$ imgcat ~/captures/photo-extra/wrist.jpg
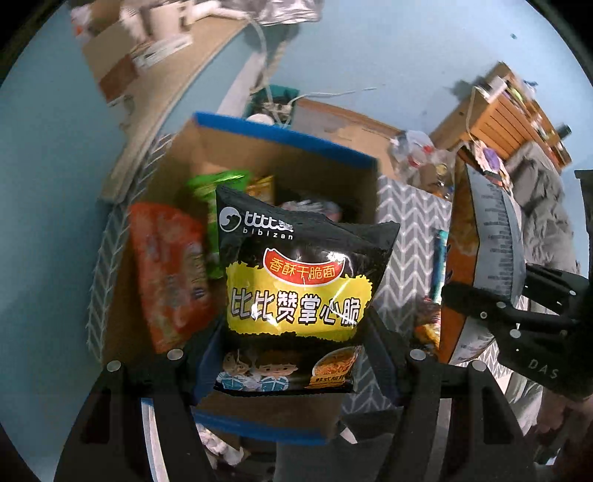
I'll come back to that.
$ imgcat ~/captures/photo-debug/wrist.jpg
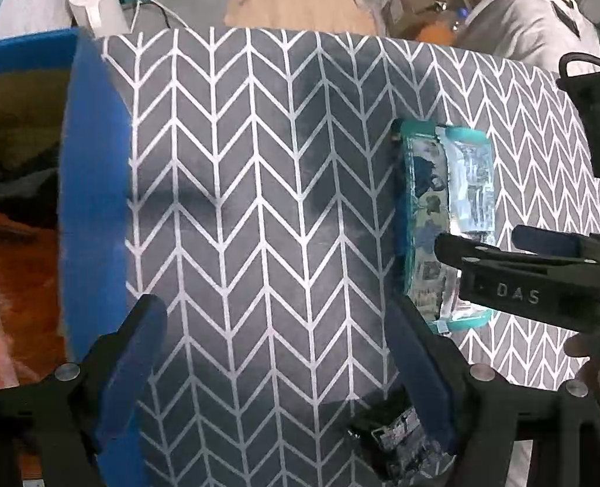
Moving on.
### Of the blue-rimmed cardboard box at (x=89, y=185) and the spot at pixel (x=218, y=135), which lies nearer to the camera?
The blue-rimmed cardboard box at (x=89, y=185)

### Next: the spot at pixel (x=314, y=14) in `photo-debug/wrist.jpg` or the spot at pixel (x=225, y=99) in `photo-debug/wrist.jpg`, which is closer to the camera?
The spot at pixel (x=225, y=99) in `photo-debug/wrist.jpg`

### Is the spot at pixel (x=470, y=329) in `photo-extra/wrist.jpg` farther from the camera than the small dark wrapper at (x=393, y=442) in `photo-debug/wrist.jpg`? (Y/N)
N

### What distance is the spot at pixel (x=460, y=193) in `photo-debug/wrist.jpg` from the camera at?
~0.247 metres

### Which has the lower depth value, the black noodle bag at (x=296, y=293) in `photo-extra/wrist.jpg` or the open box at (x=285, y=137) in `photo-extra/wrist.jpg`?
The black noodle bag

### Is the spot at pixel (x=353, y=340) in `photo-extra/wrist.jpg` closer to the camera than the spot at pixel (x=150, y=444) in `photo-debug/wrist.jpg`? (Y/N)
Y

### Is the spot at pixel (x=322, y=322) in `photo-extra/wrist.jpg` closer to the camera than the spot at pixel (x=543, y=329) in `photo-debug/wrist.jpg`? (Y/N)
Y

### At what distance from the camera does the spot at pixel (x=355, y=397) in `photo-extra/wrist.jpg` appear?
~0.267 metres

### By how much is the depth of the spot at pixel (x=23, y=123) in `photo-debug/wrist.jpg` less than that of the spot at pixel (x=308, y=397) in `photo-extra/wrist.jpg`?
0.067 metres

